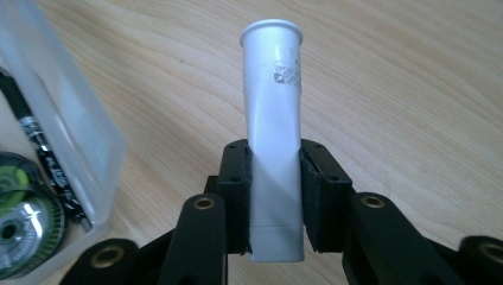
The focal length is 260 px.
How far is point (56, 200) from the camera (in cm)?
15.5
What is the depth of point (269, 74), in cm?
9.6
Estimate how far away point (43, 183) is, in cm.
15.8
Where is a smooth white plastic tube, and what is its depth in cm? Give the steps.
Pixel: (273, 132)
Edges: (271, 19), (273, 261)
Size in pixels = sqrt((273 - 271)^2 + (261 - 19)^2) = 242 px
Physical size: about 8.8 cm
Distance = focal length * physical size / size in pixels = 260 * 8.8 / 242 = 9.5 cm
